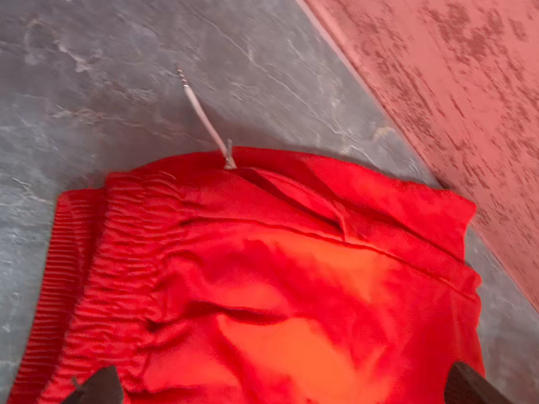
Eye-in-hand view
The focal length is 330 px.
Locate the gathered waist with one point.
=> (100,268)
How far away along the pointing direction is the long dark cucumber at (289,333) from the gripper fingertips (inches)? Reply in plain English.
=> I can't see the long dark cucumber here.
